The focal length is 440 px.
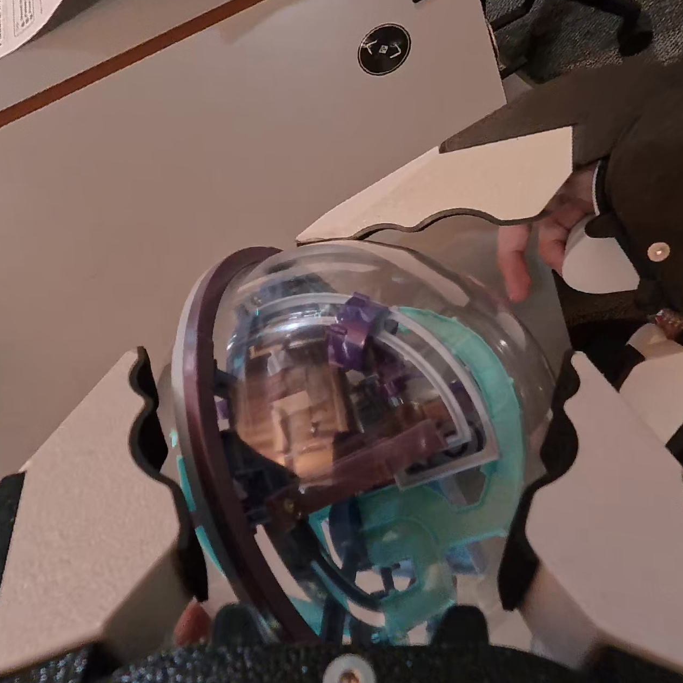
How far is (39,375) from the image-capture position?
0.346 meters

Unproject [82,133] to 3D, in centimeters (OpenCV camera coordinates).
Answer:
(-20.5, -16.3, 37.3)

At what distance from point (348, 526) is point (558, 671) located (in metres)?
0.066

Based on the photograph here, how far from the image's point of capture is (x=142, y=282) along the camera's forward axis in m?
0.332

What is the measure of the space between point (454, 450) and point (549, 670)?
74 mm

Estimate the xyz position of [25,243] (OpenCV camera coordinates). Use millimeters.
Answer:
(-258, -77, 375)

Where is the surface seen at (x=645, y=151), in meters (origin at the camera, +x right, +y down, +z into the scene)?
(0.090, -0.055, 0.132)

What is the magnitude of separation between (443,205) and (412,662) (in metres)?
0.139

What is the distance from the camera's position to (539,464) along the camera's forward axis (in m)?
0.130

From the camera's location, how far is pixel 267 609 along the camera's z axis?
9.4 cm

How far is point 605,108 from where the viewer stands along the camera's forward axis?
13.6cm

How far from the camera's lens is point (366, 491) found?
0.373ft

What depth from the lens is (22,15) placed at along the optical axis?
1.400 ft

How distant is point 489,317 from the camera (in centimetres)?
14.3

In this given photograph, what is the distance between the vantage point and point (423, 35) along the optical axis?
0.980 feet

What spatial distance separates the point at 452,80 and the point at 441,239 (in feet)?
0.333

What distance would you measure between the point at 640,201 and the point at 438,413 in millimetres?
90
